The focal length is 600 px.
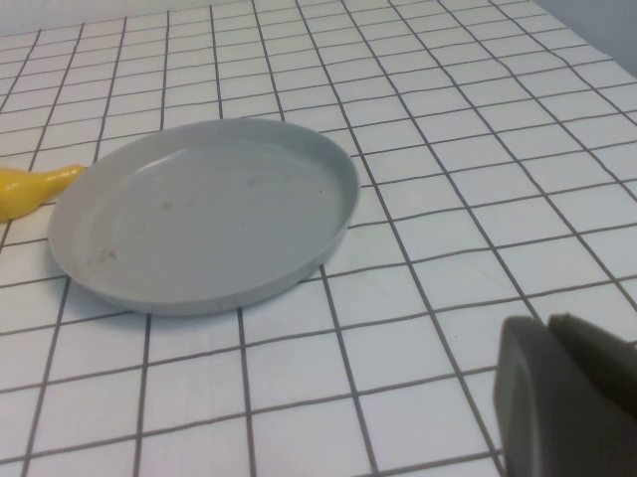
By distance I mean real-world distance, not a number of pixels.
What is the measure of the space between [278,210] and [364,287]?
91 mm

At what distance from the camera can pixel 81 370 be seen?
31.3 centimetres

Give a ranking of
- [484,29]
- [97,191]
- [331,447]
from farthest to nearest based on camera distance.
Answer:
[484,29] > [97,191] > [331,447]

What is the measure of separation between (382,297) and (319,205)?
0.09 metres

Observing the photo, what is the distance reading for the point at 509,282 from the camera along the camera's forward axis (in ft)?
1.12

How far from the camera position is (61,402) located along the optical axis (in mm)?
297

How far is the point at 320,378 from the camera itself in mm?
297

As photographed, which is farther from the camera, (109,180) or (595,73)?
(595,73)

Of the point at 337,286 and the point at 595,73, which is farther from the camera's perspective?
the point at 595,73

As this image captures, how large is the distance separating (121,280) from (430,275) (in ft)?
0.59

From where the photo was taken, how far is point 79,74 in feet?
2.05

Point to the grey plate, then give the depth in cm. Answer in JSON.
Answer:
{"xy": [200, 213], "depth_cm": 40.4}

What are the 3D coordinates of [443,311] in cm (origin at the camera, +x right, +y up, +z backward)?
(6.9, -3.3, -32.7)

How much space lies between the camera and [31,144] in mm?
508

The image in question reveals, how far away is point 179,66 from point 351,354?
430mm

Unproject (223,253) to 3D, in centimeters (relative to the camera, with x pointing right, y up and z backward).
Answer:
(-5.7, -0.2, -36.9)

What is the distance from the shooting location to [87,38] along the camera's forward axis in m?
0.71

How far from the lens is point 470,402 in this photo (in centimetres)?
28.0
